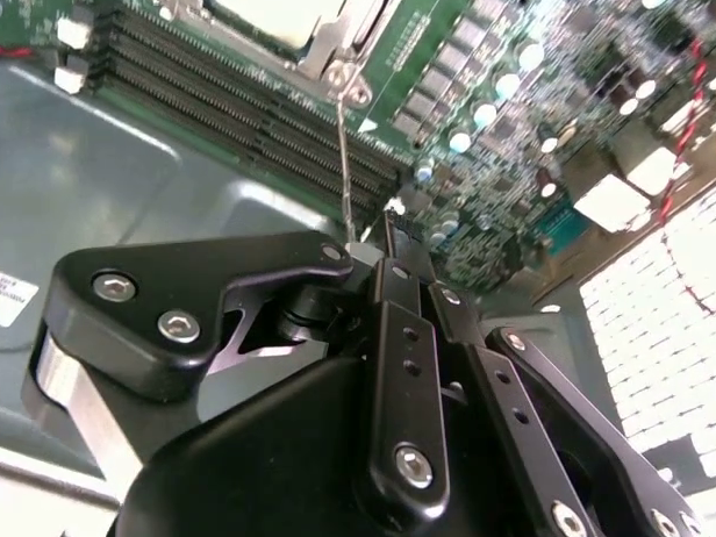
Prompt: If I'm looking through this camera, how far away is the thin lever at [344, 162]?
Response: 8 inches

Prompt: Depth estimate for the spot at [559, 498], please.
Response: 3 inches

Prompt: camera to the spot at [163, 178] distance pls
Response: 8 inches

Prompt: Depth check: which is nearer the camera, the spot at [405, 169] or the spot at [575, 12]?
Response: the spot at [575, 12]

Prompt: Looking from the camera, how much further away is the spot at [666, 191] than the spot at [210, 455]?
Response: 4 inches

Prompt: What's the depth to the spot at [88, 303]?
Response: 3 inches

